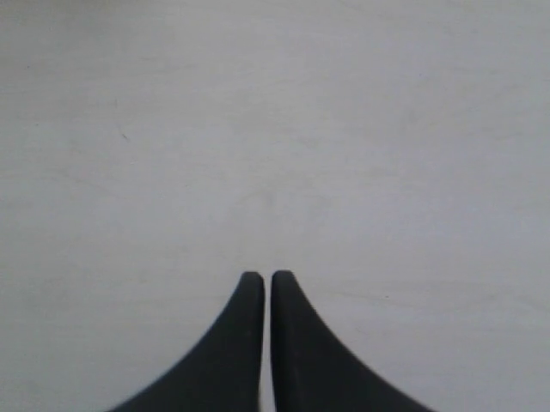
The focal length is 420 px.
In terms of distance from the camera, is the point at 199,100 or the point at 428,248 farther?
the point at 199,100

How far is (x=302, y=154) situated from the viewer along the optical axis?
0.32 m

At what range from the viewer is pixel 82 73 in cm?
32.9

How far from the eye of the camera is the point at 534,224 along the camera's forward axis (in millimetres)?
307

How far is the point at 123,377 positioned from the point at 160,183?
0.14 m

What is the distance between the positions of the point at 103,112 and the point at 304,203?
0.547 ft

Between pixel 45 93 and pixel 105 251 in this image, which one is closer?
pixel 105 251

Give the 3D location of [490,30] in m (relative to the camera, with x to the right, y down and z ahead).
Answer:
(0.170, -0.124, 0.336)

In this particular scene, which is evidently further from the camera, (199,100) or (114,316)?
(199,100)

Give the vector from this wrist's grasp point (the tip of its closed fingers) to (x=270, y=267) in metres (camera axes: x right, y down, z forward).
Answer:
(-0.002, 0.024, 0.181)

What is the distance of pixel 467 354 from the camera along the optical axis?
0.954 feet

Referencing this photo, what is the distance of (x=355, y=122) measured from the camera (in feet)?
1.05

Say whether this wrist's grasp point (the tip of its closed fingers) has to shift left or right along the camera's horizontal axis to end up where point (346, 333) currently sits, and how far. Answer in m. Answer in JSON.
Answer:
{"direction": "right", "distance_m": 0.051}

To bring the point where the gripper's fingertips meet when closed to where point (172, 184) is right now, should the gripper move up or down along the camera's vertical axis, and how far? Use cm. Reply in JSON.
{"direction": "up", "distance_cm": 3.5}

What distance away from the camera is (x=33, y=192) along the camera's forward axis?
0.31 m

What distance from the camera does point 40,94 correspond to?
0.33 meters

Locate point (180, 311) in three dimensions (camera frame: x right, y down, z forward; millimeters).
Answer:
(-65, 85, 296)

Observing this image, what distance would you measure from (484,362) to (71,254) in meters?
0.29

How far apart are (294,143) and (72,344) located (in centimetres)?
20.9

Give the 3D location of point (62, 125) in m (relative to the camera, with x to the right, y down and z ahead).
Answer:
(-0.159, -0.047, 0.321)

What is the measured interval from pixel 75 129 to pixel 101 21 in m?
0.09

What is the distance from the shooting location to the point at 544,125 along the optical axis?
321 millimetres

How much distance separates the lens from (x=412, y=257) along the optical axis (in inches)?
11.91

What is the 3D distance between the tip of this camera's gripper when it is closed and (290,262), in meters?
0.18
